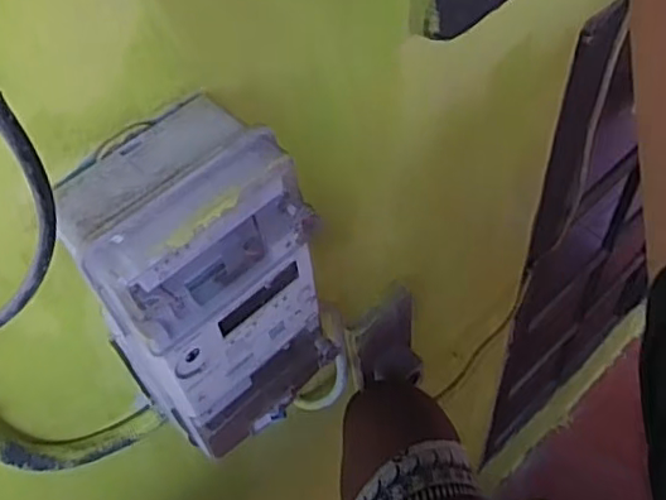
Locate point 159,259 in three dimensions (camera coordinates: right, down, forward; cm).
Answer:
(-9.5, 0.5, 38.8)

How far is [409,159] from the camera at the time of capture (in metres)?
0.72

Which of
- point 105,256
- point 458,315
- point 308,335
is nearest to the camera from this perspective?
point 105,256

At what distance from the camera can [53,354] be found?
20.76 inches

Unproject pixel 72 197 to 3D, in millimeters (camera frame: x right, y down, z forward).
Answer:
(-151, -30, 413)

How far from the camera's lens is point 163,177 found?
41.5 centimetres

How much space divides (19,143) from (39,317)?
0.32 meters

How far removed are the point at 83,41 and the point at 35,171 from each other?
7.69 inches

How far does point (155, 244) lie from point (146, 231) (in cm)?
1.1

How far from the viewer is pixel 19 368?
0.50 meters

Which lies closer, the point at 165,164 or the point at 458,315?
the point at 165,164

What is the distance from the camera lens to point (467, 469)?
79.9 centimetres

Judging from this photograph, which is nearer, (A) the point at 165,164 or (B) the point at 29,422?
(A) the point at 165,164

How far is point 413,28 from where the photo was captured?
58.2 centimetres

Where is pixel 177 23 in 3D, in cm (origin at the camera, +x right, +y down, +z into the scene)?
(-9.3, -13.4, 42.2)

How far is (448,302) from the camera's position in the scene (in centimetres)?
130.2

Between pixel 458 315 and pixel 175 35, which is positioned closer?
pixel 175 35

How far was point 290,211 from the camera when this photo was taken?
441 millimetres

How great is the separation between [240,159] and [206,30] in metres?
0.09

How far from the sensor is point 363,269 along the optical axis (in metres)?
0.81

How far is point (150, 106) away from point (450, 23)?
0.25 meters

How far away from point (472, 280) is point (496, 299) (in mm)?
59

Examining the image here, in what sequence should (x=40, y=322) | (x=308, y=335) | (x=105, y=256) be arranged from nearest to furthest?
(x=105, y=256)
(x=40, y=322)
(x=308, y=335)
